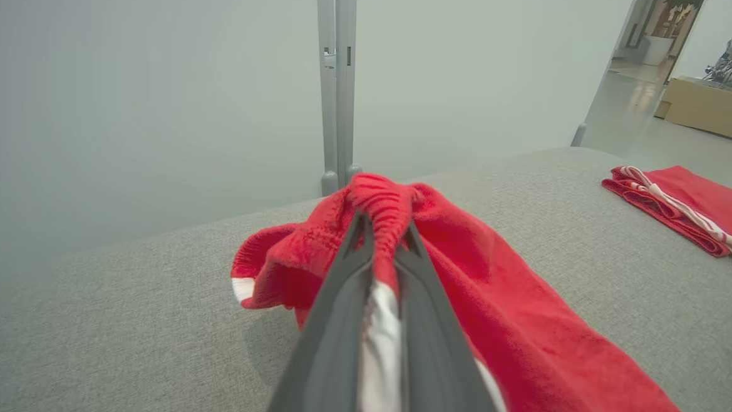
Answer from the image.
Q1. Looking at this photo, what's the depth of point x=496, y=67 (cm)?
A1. 77.1 centimetres

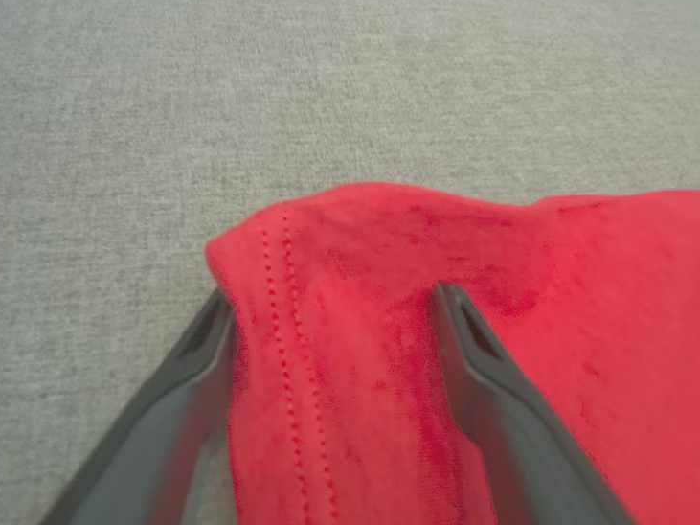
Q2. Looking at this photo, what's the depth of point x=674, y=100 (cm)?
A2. 18.4 centimetres

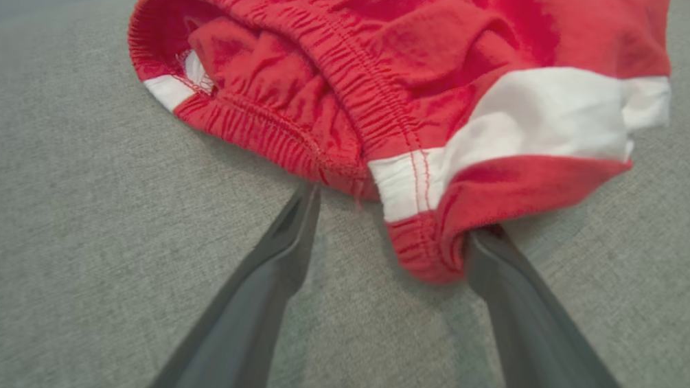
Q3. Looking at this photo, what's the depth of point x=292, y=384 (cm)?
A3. 10.1 centimetres

